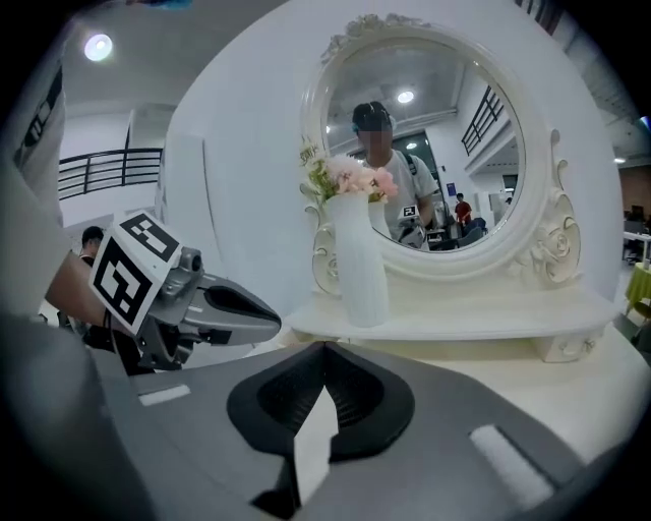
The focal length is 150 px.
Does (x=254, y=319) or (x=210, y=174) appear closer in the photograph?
(x=254, y=319)

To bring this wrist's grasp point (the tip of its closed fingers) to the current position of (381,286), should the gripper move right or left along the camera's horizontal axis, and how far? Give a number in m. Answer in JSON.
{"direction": "right", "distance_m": 0.106}

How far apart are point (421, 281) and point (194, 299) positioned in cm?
36.8

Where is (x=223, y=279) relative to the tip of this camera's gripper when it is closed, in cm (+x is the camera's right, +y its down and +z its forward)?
(-13.1, -3.3, 7.5)

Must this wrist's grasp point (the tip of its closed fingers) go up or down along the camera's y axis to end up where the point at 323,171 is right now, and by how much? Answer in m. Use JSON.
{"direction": "up", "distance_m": 0.202}

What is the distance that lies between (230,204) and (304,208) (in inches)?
21.41

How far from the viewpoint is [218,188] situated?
2.341 ft

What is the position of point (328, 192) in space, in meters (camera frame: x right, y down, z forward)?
(0.002, -0.124, 0.252)

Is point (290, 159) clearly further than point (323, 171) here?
Yes

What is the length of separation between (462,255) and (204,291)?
0.409 metres

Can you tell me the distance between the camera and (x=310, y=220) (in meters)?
0.404

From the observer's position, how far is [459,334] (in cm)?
18.2

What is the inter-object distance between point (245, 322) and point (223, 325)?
0.076 feet

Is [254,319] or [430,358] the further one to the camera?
[430,358]

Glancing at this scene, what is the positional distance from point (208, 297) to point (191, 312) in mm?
29

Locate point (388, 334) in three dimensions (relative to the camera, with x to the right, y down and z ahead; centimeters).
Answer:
(10.5, 12.1, 24.0)

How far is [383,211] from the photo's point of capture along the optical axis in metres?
0.390

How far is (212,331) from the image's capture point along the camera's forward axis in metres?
0.112

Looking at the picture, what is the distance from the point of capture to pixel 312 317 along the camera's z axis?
357 mm

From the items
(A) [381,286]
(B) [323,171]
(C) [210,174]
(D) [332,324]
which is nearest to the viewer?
(B) [323,171]

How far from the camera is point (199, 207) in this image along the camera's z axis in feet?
2.370

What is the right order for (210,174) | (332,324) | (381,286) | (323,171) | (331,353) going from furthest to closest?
(210,174), (332,324), (381,286), (323,171), (331,353)

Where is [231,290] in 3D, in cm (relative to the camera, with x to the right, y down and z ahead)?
(-11.9, 3.3, 17.2)

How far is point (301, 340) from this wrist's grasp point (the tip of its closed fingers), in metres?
0.284

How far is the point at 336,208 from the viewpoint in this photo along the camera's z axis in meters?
0.253

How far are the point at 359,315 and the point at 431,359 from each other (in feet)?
0.595

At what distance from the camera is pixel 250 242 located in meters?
0.666
